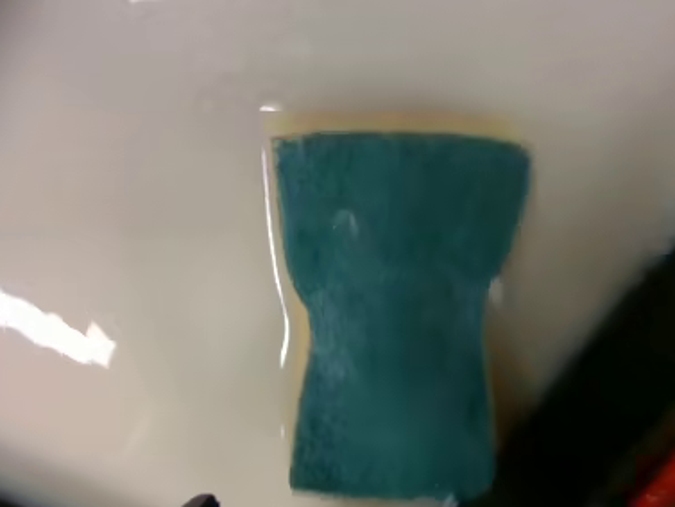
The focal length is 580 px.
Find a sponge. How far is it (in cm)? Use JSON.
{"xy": [398, 309], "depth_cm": 13.1}
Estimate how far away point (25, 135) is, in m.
0.126
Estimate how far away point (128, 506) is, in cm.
16.4
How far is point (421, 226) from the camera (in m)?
0.123
